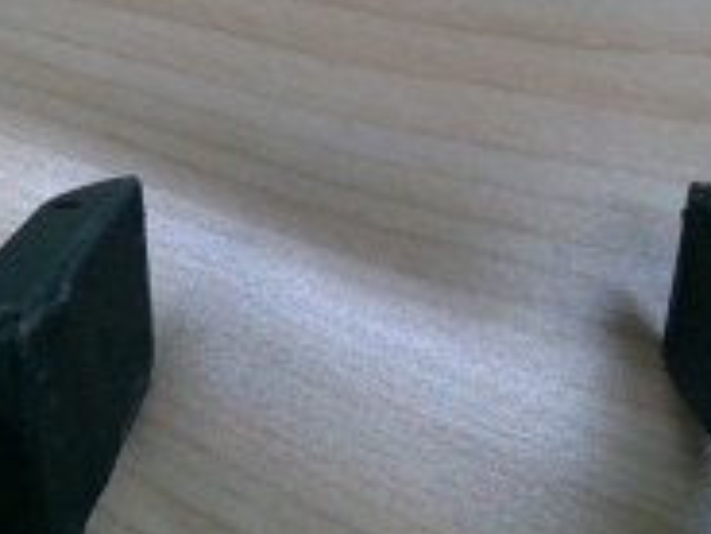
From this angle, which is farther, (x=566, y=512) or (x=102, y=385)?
(x=566, y=512)

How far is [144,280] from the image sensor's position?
0.299ft

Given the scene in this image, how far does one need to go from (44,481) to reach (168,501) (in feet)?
0.109

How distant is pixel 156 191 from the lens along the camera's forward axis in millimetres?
116

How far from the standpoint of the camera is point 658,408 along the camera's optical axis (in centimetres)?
10.5

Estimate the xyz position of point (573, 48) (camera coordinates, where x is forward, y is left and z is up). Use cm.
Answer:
(12.9, -3.4, 3.4)

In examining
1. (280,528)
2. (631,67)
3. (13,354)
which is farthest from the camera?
(631,67)

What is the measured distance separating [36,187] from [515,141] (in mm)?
68

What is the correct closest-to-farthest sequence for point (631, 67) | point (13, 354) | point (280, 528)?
point (13, 354) < point (280, 528) < point (631, 67)

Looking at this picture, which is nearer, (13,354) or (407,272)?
(13,354)

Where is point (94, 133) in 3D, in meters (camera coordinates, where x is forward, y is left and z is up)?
(0.120, 0.038, 0.019)

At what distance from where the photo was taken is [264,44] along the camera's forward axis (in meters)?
0.127

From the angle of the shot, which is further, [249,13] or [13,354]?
[249,13]

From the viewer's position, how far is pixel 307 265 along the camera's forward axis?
112mm

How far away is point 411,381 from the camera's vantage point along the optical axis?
0.348 feet

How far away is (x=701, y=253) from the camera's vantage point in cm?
8.7

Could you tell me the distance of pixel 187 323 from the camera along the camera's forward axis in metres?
0.109

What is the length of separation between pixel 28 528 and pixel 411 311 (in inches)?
2.18

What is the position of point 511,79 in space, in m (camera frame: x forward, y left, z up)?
(0.126, -0.024, 0.028)

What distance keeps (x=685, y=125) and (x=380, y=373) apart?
59 mm

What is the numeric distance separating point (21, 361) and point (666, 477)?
2.95 inches

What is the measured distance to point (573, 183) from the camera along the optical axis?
4.66 inches
